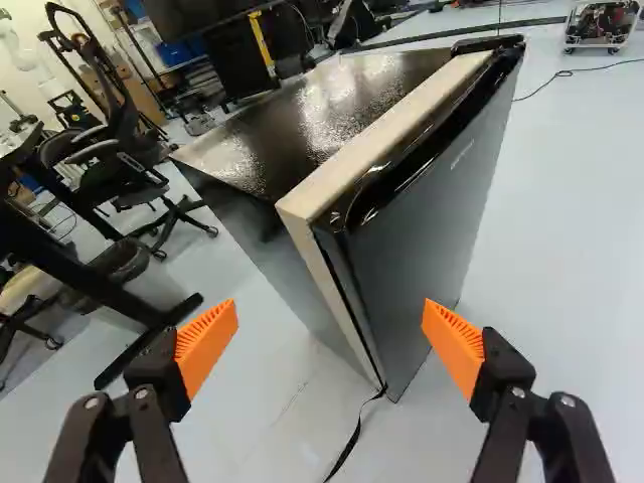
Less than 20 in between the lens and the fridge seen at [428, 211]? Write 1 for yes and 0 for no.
1

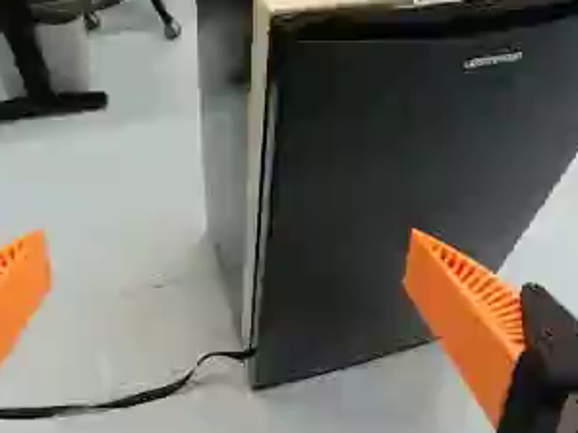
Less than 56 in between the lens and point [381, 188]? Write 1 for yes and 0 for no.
1

